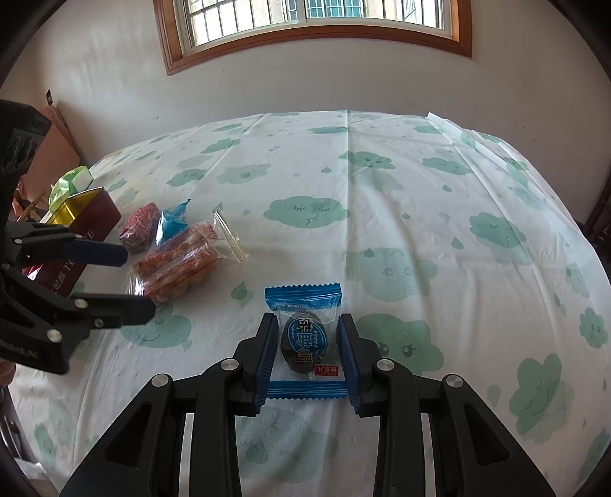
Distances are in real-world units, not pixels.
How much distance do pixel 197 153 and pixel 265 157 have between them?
14.8 cm

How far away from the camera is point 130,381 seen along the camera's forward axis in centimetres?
11.1

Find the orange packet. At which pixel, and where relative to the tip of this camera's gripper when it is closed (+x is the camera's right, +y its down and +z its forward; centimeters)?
[179, 263], offset (-9.0, -3.3, 1.8)

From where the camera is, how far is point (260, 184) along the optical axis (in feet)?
0.793

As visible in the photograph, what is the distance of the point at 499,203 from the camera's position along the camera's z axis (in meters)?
0.196

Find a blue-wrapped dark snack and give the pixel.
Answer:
[305, 340]

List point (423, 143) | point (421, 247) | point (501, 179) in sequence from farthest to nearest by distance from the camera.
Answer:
point (423, 143) → point (501, 179) → point (421, 247)

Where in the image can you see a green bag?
(70,181)

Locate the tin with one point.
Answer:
(97, 218)

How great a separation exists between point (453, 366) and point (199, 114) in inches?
57.63

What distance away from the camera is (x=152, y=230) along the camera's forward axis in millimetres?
200

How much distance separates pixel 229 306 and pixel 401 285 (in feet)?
0.374

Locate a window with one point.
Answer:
(313, 23)

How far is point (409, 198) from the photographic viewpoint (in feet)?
0.674

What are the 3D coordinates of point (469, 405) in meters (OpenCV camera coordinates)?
(0.052, 0.046, 0.050)

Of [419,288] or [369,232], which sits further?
[369,232]

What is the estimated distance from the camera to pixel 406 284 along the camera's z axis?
146 mm

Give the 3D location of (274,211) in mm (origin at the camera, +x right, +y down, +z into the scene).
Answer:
(-28, -43, 207)

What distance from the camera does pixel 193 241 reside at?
0.156 m

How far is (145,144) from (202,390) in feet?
2.310

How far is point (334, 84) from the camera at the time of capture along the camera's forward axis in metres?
0.852

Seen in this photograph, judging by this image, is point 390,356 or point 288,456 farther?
point 390,356
